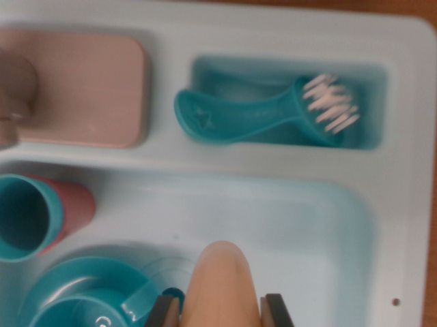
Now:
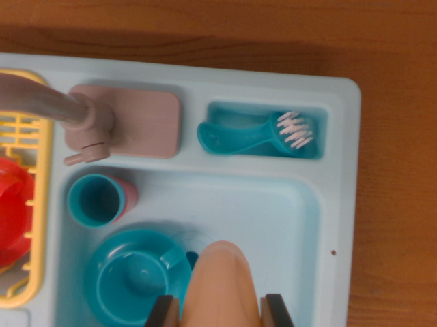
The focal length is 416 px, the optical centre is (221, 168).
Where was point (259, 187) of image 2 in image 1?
[272, 192]
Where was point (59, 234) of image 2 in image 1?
out of view
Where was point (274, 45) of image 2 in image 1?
out of view
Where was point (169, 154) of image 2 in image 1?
[129, 140]
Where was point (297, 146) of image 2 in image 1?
[334, 130]
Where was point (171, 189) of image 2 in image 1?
[143, 196]
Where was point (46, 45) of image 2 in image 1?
out of view
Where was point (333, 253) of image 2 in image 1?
[395, 302]
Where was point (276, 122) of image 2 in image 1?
[301, 92]
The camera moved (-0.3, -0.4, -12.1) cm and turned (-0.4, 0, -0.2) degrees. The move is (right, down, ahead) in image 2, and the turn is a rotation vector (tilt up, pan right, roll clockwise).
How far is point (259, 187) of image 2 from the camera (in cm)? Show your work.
In image 1: (272, 192)
Lens distortion: small
With the camera's turn undone = (272, 192) rotated by (0.4, 0, 0.2) degrees = (272, 189)
Disparity in x = 272 − 259 = 13 px
Pixels from centre = 272 − 221 = 51 px
Depth = (focal length × move right − pixels from centre × move ahead) ÷ disparity = (416 × (-0.3) − 51 × (-12.1)) ÷ 13 = (-124.8 − (-617.1)) ÷ 13 = 492.3 ÷ 13 = 37.9 cm
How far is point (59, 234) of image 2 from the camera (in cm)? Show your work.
In image 1: out of view, so can't triangulate
Depth ≈ 32.9 cm
